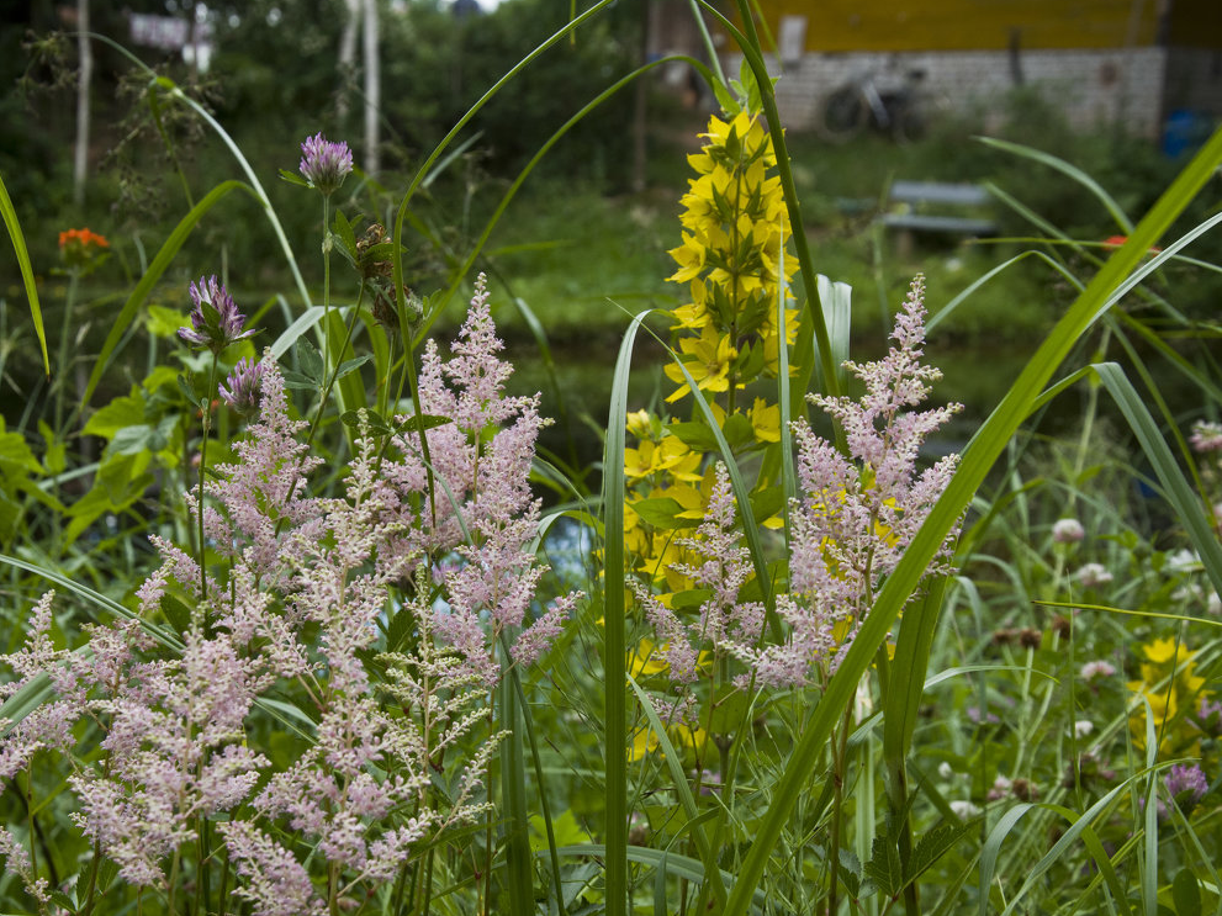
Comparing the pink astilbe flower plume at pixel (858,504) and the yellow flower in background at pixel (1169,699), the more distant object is the yellow flower in background.
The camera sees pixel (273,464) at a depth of 87.4 centimetres.
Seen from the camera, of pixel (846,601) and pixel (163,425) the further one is pixel (163,425).
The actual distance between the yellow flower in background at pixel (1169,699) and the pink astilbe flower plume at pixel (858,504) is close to 58.2 centimetres.
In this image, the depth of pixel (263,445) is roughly 87.1 centimetres.
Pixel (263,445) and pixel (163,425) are 63.8 centimetres apart.
